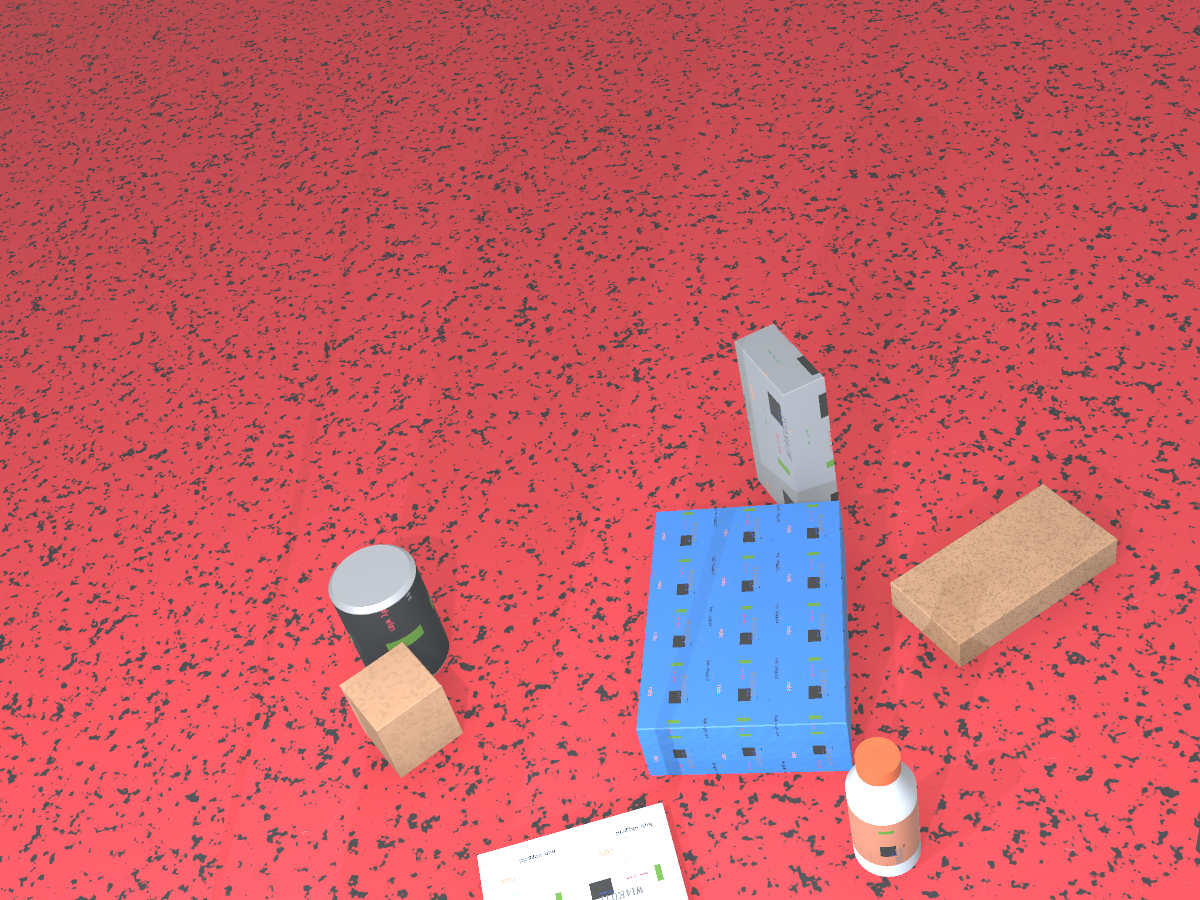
* **range the bottle at 883,809 to the box at 786,418 (millimeters):** 333
* **sensor-to-box at 786,418 distance (millimeters):** 1138
* **deeper of point 1004,494 and the bottle at 883,809:** point 1004,494
* **the can at 387,606 depth estimate (millimeters):** 1128
* **point 778,670 or point 686,333 nearer camera:** point 778,670
* **point 643,785 camera depth (millimeters):** 1089
* **point 288,533 depth estimate (millimeters):** 1367
* **point 665,559 z-depth (millimeters):** 1163
